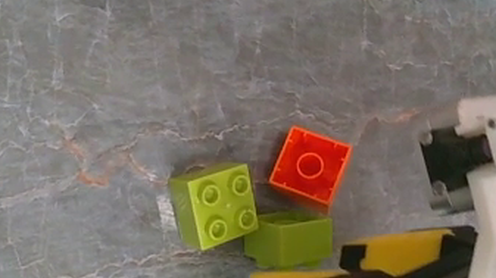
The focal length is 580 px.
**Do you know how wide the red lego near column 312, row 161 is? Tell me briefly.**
Just about 0.032 m.

